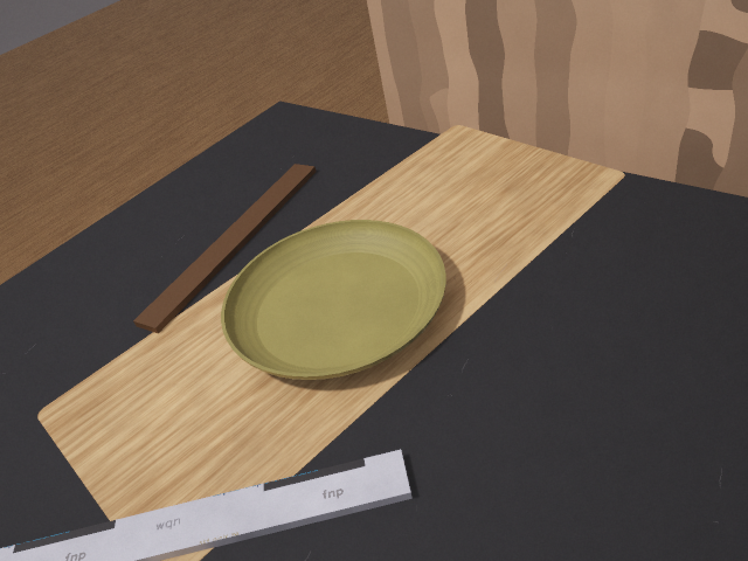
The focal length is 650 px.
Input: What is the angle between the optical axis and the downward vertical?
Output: 50°
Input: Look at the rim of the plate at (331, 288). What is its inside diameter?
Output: 0.19 meters
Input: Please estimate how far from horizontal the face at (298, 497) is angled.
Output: 0°
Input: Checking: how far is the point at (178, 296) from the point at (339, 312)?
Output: 0.16 meters
